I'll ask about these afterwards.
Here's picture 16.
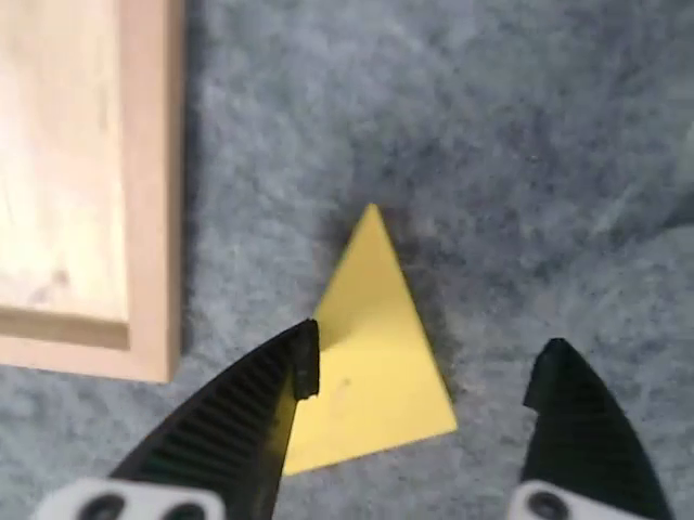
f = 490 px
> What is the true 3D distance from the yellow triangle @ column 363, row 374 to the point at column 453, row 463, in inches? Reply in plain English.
Roughly 1.9 inches in a straight line.
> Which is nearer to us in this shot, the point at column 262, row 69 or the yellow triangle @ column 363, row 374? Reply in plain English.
It looks like the point at column 262, row 69 is nearer.
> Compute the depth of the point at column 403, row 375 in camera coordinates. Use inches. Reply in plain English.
Its depth is about 5.2 inches.
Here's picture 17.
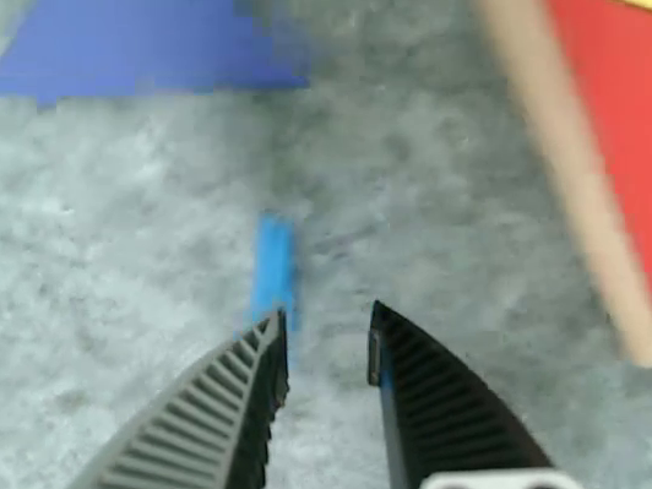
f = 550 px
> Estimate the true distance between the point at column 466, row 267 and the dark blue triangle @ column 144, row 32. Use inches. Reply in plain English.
Estimated: 3.8 inches.
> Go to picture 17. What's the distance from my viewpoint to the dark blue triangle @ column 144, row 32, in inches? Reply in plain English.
Somewhere near 4.8 inches.
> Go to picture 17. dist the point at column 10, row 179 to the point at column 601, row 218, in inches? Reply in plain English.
5.7 inches or so.
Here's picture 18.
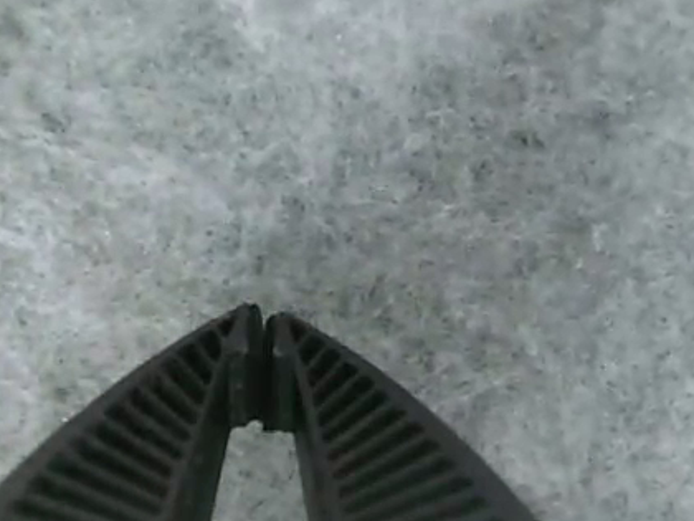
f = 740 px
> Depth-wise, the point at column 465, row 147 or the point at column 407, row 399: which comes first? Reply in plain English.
The point at column 407, row 399 is closer.
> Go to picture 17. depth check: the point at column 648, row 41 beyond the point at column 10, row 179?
No.
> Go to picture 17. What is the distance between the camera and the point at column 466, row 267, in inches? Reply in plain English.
5.8 inches or so.
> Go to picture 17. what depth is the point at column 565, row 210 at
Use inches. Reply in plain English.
It's 5.5 inches away.
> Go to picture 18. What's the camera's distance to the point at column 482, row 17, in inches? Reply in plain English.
Somewhere near 5.5 inches.
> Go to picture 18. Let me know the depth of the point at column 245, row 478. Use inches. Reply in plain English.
Approximately 5.4 inches.
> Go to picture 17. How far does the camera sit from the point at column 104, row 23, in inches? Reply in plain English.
Estimated at 4.8 inches.
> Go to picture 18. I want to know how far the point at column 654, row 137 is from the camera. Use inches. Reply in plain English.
Its depth is about 5.7 inches.
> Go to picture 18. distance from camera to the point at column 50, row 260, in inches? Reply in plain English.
It's roughly 5.1 inches from the lens.
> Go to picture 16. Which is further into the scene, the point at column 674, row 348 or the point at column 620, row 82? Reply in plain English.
I think the point at column 674, row 348.
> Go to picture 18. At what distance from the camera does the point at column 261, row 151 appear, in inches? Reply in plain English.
Maybe 5.3 inches.
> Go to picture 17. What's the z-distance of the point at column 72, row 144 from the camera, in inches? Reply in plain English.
The point at column 72, row 144 sits about 5.3 inches away.
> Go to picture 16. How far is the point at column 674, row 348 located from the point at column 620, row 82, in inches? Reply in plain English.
About 2.9 inches apart.
